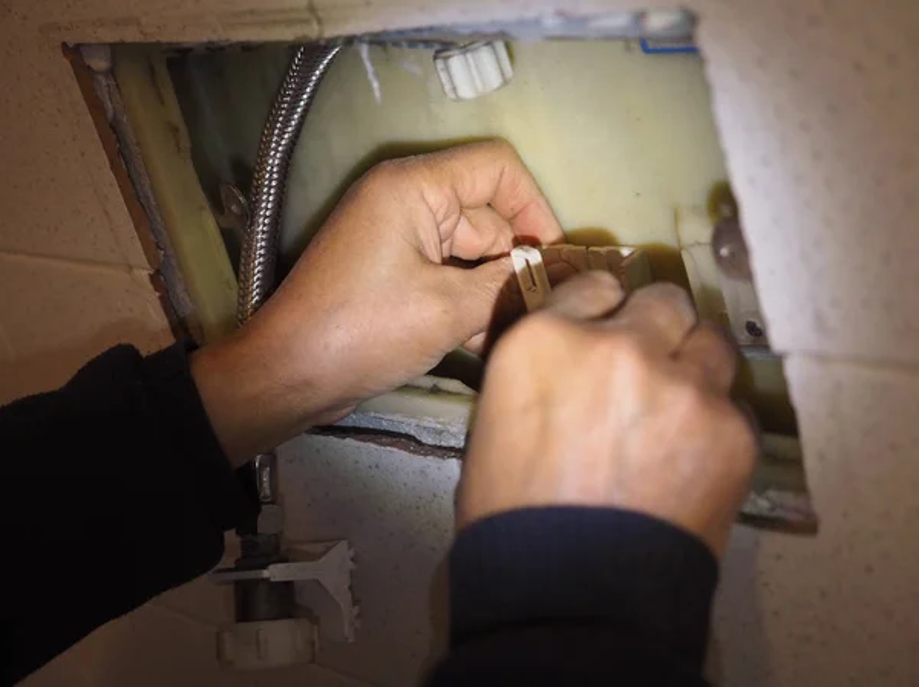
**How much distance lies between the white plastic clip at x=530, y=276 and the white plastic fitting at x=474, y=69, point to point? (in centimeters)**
8.6

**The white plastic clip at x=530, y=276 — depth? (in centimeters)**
49.6

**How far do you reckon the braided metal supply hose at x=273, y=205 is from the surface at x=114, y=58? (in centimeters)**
9.3

